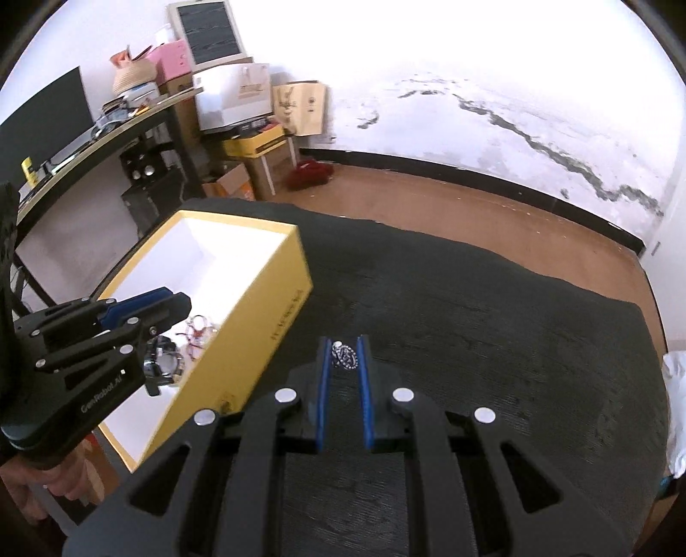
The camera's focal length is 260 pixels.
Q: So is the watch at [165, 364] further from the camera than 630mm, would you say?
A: no
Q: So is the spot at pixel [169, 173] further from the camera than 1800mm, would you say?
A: no
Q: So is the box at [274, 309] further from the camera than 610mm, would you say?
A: no
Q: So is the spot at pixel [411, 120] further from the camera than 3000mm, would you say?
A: no
